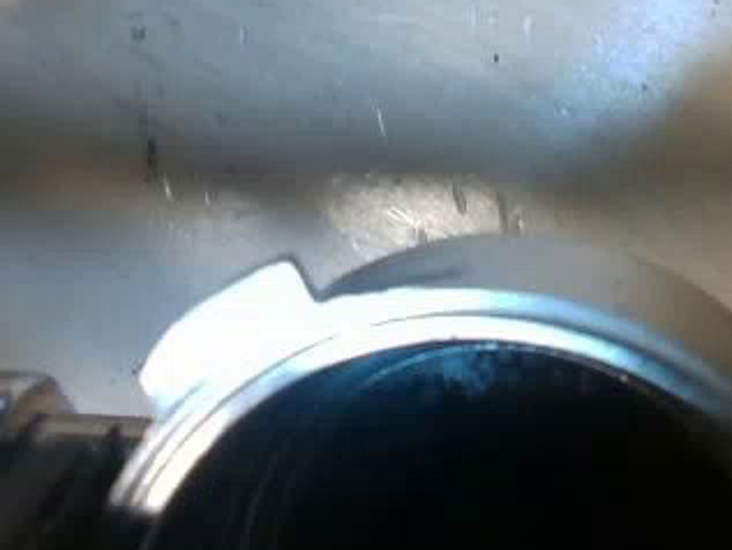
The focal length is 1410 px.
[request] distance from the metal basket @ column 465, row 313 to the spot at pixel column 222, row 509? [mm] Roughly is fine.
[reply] 29mm.
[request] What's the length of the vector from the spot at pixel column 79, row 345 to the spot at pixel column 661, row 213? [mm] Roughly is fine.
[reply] 114mm.
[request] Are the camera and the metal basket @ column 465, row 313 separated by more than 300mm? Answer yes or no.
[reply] No.
